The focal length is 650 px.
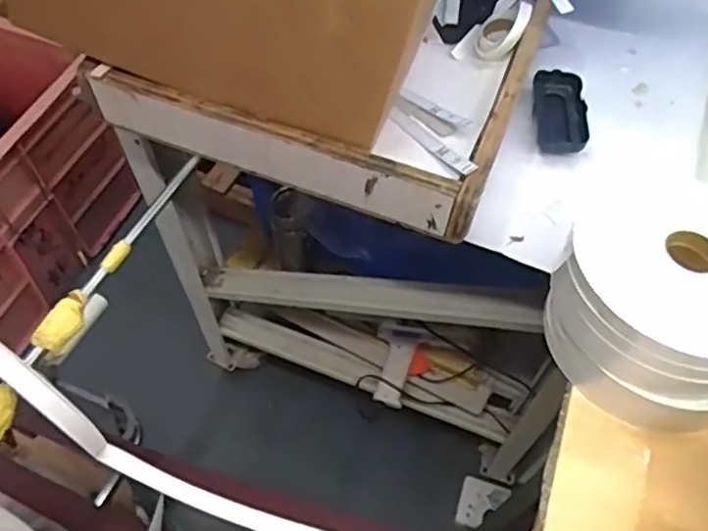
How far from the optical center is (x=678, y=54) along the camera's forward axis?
0.764m

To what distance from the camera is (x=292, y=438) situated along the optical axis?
4.355ft

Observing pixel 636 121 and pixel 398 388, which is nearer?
pixel 636 121

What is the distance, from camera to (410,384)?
106.8cm

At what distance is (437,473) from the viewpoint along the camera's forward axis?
1.268 m

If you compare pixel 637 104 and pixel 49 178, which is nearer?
pixel 637 104

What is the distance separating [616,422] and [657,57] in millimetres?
469

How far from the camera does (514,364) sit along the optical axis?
117.2cm

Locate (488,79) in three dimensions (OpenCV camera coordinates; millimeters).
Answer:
(139, -192, 668)

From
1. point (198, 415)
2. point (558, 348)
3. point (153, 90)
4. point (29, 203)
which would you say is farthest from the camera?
point (198, 415)

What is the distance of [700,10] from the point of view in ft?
2.684

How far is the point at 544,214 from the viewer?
0.624m

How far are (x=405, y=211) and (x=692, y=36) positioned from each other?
47.5 cm

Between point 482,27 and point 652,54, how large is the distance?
8.49 inches

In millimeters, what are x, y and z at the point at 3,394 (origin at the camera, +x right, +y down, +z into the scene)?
(-278, 102, 511)

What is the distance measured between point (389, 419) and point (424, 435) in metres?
0.074

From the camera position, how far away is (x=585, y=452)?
1.595 ft

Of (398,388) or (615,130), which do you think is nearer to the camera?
(615,130)

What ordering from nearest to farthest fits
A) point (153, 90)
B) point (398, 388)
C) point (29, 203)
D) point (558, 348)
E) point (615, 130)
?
point (558, 348) < point (153, 90) < point (615, 130) < point (398, 388) < point (29, 203)

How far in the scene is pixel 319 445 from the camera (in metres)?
1.317

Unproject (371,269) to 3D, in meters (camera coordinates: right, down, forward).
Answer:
(0.025, 0.006, 0.944)

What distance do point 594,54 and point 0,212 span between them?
1.034 metres

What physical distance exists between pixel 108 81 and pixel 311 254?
1.653 ft
